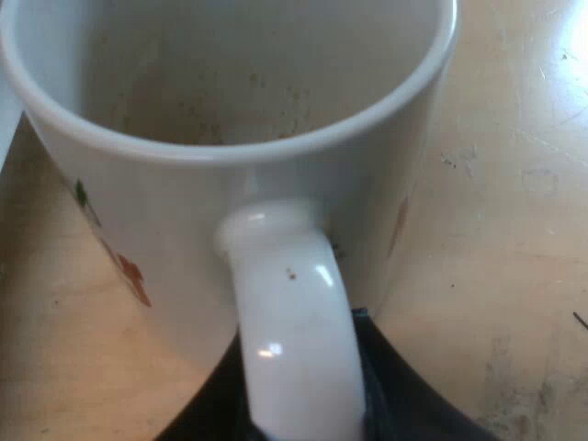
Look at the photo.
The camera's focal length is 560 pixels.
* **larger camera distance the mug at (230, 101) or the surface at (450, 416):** the mug at (230, 101)
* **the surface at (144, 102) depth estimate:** 0.149 m
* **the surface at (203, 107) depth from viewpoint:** 0.160 m
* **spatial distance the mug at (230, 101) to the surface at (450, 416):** 0.115 m
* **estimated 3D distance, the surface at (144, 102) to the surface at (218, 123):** 0.023 m
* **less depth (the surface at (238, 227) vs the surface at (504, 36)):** the surface at (238, 227)
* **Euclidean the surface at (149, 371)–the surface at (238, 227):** 0.091 m
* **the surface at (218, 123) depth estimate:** 0.164 m
